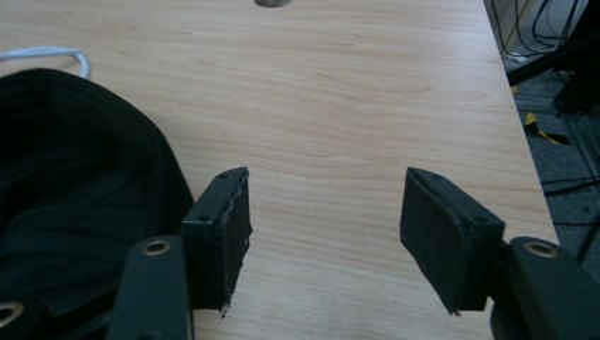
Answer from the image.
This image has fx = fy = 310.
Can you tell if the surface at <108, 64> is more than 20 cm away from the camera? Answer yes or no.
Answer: yes
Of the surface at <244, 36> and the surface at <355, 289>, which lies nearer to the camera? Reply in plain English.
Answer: I'd say the surface at <355, 289>.
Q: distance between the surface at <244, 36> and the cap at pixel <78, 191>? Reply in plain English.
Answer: That's roughly 21.8 cm.
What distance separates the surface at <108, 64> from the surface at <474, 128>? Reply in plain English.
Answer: The distance is about 32.8 cm.
